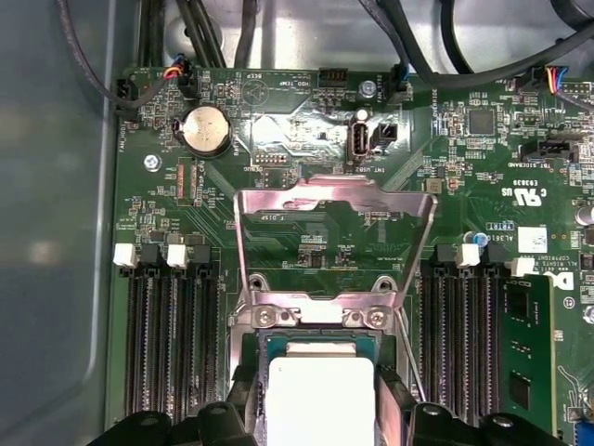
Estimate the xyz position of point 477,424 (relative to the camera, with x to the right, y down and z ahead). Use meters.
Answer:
(0.076, 0.082, 0.151)

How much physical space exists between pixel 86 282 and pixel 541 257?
19.3cm

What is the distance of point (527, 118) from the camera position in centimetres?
16.6

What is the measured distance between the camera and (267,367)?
0.150 meters

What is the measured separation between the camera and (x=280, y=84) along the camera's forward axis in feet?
0.541

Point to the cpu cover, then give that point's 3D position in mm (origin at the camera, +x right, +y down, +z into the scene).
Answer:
(348, 192), at (23, -15, 160)

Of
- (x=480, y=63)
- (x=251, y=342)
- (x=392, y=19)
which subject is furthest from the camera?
(x=480, y=63)

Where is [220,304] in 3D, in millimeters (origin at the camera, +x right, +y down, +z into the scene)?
(-32, 33, 157)

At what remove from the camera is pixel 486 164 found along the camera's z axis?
0.164 meters

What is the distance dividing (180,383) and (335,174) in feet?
0.363

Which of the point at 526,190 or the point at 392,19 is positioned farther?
the point at 526,190

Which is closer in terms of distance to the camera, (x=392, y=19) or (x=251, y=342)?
(x=392, y=19)

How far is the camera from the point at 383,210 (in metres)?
0.162

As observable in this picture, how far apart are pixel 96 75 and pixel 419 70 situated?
0.424 ft

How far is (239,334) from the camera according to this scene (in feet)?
0.509

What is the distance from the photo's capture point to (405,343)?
157 millimetres

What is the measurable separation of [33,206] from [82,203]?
0.089ft

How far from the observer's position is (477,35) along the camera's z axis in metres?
0.182
